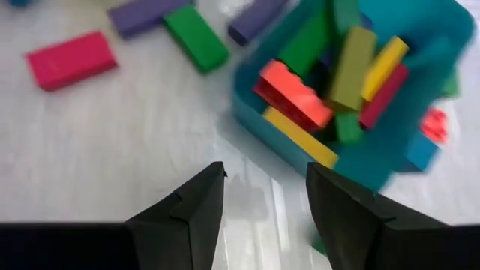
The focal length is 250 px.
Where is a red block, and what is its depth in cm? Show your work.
Pixel: (71, 61)
Endpoints: (64, 41), (79, 81)
Span in the image = sqrt((79 - 64)^2 + (81 - 41)^2) = 43 px
Real span: about 3.2 cm
Depth = focal length * real span / span in the image = 250 * 3.2 / 43 = 18.6 cm
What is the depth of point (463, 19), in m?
0.201
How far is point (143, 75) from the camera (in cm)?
21.7
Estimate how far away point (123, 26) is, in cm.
20.7
